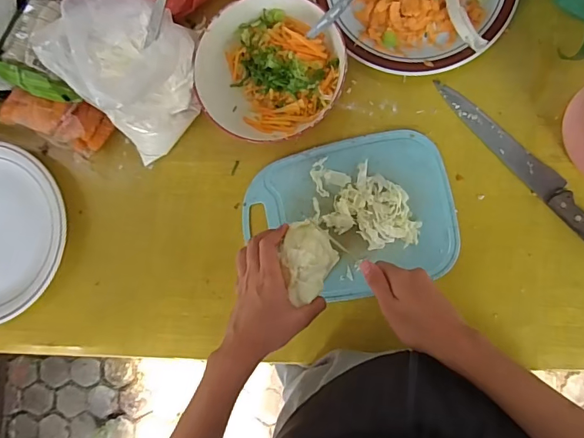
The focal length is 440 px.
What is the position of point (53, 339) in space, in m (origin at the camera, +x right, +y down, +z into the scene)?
(-0.282, 0.144, 0.612)

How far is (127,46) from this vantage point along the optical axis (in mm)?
496

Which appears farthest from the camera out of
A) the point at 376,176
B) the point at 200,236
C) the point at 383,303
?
the point at 200,236

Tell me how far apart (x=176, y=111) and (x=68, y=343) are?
1.035 feet

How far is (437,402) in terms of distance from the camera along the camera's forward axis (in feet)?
1.146

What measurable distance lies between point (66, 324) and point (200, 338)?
0.550 ft

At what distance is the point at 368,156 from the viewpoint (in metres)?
0.506

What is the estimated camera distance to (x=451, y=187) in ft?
1.602

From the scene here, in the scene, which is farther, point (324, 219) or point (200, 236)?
point (200, 236)

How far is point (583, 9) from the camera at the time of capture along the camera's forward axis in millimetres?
395

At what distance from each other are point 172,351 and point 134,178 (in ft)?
0.717

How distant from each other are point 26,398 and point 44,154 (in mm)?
1252

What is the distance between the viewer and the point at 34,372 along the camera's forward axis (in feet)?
5.143

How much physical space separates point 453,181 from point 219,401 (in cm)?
33.2

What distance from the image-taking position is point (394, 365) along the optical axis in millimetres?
386

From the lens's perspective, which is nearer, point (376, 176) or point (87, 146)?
point (376, 176)

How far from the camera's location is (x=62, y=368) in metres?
1.553

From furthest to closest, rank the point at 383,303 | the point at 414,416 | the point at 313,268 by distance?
the point at 313,268
the point at 383,303
the point at 414,416

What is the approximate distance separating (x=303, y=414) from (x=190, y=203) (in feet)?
0.942

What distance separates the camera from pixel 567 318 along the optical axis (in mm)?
449

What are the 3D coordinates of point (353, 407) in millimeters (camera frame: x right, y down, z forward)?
(55, 156, 374)

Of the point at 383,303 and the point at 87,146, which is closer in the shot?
the point at 383,303

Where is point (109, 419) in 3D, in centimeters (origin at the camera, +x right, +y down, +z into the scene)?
(-53.1, 60.4, 150.9)
